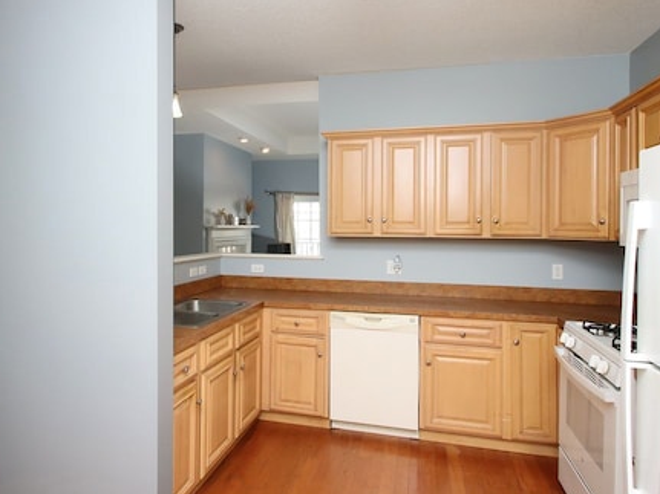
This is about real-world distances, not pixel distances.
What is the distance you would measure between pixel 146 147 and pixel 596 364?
2019mm

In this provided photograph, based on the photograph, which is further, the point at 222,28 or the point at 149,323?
the point at 222,28

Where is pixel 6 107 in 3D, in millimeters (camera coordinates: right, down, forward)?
(-1302, -561, 1708)

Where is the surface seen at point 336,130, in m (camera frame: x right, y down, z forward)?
(0.04, -0.91, 3.50)

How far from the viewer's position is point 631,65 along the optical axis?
10.2 ft

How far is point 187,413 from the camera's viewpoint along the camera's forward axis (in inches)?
83.8

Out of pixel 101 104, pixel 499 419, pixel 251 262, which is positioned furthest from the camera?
pixel 251 262

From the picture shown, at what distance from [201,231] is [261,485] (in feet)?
13.6

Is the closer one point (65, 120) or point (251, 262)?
point (65, 120)

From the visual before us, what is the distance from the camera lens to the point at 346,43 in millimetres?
2868

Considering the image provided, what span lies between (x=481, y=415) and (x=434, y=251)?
1.14m

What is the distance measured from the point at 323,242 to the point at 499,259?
4.24ft

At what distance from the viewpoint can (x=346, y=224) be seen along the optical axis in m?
3.30

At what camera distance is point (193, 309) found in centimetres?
317

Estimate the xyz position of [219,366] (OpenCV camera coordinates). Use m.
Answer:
(-0.61, 0.64, 2.47)

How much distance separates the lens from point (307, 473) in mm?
2590

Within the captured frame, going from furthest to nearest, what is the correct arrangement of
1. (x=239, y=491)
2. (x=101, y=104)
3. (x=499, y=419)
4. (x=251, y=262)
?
(x=251, y=262) → (x=499, y=419) → (x=239, y=491) → (x=101, y=104)

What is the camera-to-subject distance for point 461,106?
3.35 metres

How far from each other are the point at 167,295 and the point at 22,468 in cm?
93

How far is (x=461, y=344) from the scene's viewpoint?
2.92 metres

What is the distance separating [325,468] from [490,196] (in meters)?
1.97

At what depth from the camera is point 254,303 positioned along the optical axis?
300cm

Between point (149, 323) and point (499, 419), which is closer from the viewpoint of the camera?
point (149, 323)
